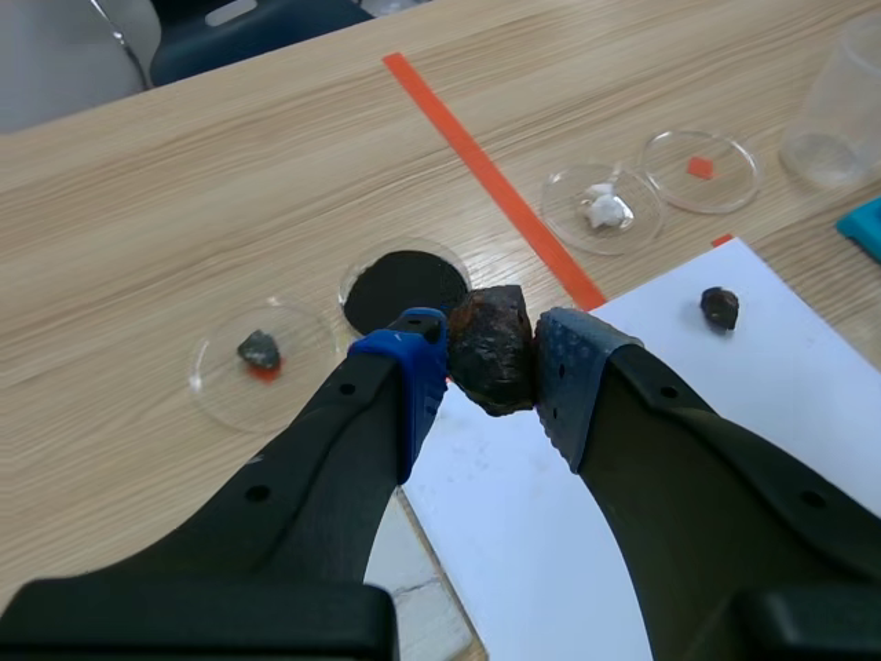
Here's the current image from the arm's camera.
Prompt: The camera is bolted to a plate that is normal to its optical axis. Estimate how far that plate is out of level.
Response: 31°

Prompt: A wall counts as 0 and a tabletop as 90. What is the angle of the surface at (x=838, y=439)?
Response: 90°

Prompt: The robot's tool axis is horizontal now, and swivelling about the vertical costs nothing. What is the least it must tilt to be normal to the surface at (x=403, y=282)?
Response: 89°

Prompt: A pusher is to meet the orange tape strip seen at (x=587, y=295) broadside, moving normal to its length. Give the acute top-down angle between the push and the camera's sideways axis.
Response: 27°

